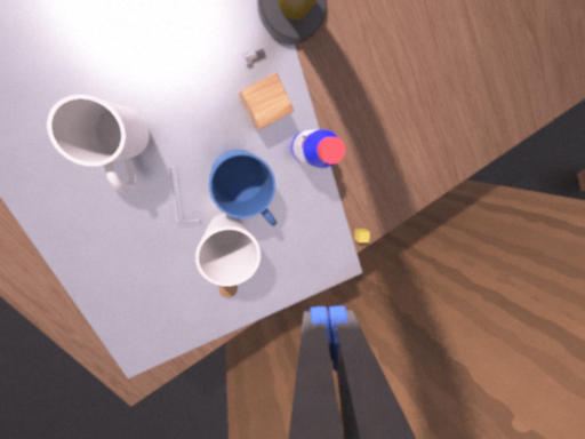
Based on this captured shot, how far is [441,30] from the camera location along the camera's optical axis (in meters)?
0.459

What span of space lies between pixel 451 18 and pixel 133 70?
0.464m

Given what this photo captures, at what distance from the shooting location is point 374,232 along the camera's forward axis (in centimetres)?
52.4

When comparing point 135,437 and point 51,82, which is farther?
point 135,437

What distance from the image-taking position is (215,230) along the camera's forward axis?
34.5 centimetres

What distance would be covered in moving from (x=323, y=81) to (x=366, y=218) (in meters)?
0.227

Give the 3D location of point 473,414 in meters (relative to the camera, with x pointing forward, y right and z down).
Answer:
(0.511, 0.306, 0.330)

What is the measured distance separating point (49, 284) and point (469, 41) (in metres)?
0.721

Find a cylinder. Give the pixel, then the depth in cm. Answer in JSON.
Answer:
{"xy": [227, 290], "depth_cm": 46.6}

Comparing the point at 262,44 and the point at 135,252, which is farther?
the point at 135,252

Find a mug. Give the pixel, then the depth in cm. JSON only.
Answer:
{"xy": [242, 185], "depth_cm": 44.5}

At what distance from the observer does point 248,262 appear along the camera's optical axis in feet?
1.283

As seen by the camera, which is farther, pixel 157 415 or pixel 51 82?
pixel 157 415

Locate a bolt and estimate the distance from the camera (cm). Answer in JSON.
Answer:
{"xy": [251, 55], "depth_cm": 39.6}

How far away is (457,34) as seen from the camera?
0.467 meters

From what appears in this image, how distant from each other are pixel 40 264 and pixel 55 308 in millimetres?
68

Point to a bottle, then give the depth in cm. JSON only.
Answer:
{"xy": [318, 148], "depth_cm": 35.7}

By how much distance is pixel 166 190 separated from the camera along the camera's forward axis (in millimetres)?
426

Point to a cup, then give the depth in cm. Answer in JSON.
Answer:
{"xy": [227, 252], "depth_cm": 44.1}

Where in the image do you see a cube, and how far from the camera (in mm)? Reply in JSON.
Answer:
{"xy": [265, 101], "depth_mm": 378}

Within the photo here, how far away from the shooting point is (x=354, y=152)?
47.8 cm

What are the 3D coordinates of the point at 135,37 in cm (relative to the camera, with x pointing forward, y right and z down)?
(37.1, -19.3, -22.4)

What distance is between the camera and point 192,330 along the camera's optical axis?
49.1cm
